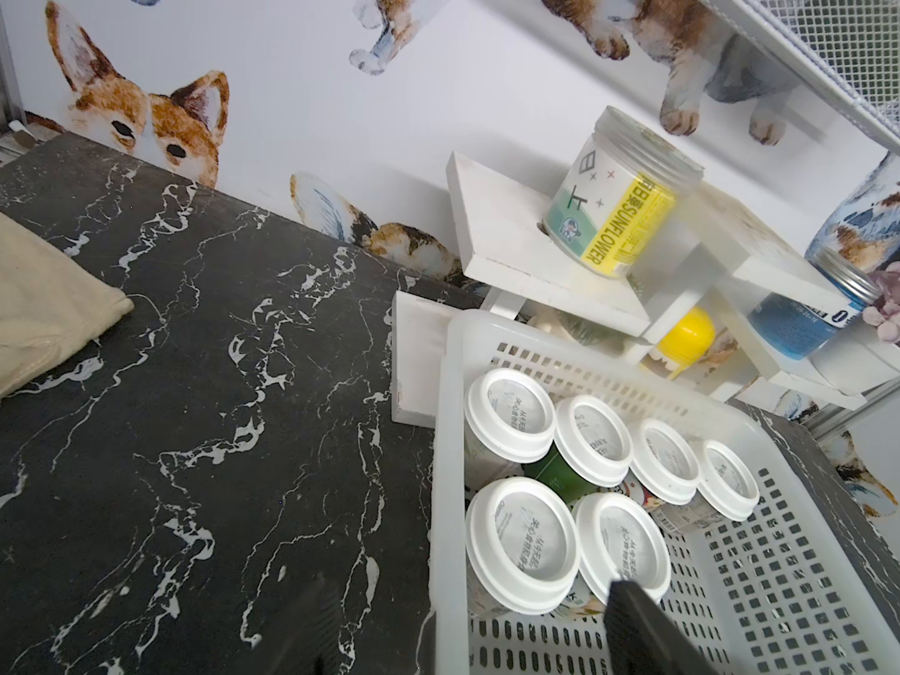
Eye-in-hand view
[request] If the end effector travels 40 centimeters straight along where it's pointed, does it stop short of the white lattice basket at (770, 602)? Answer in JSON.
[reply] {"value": false}
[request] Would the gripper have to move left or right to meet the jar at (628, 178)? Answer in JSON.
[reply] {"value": "right"}
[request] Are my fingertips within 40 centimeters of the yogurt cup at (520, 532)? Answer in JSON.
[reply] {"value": true}
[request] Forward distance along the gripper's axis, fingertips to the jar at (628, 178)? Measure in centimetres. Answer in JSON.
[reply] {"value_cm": 24.2}
